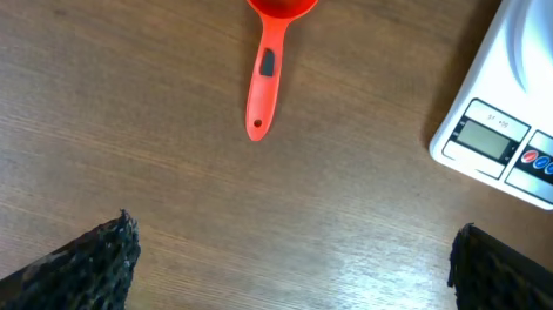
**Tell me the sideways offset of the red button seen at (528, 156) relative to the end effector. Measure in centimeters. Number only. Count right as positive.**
20.5

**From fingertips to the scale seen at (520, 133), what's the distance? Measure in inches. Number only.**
12.1

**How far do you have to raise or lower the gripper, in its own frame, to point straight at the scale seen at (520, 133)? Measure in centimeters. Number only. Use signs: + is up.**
-9.4

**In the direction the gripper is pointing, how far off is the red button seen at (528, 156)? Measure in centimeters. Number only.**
21.7

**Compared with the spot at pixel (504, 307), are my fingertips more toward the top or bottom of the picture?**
top

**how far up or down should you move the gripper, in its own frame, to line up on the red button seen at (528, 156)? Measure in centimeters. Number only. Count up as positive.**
-11.7

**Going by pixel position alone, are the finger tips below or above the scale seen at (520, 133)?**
below

